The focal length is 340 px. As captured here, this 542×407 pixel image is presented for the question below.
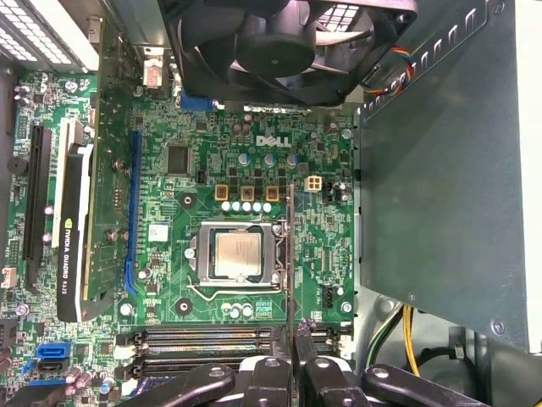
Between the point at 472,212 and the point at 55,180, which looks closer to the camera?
the point at 472,212

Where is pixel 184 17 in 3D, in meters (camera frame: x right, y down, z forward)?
(-0.035, -0.079, 0.137)

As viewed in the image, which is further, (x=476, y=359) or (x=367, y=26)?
(x=476, y=359)

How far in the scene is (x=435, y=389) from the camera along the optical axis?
0.304 feet

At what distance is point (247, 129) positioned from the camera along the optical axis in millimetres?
242

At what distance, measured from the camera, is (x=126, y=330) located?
0.230 metres

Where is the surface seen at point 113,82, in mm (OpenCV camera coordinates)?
(-89, -71, 188)

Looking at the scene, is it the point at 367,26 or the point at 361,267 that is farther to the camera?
the point at 361,267

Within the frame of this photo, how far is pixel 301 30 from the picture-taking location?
0.142 metres

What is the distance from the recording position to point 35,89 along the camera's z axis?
234 millimetres

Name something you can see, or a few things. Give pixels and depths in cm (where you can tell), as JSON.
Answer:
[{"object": "grey power supply box", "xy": [448, 170], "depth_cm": 16.1}, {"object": "upright expansion card", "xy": [72, 221], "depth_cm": 16.5}, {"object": "case fan", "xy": [279, 43], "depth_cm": 14.3}, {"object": "ram", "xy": [293, 253]}, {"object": "processor socket", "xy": [236, 253], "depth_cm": 23.8}]

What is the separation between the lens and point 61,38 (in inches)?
7.78

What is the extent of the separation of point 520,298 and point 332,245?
0.465 ft

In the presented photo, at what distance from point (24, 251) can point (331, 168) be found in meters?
0.219

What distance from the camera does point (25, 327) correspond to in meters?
0.221

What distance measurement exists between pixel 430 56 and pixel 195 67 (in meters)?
0.124

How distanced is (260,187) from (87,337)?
0.157 meters

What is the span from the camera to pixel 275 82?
195mm
